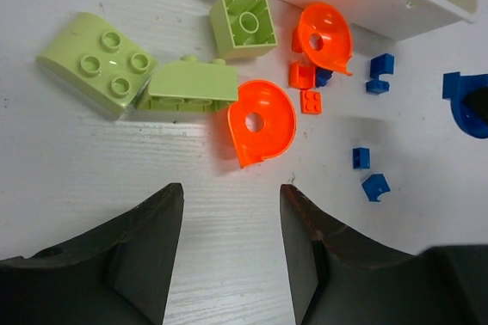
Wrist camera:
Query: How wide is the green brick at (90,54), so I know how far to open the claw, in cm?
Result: It's about 4.6 centimetres across.
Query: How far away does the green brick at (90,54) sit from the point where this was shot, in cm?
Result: About 15.4 centimetres.
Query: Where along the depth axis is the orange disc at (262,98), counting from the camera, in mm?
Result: Roughly 207 millimetres from the viewpoint.
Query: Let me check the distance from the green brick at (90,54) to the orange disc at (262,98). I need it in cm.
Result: Around 9.8 centimetres, point to point.
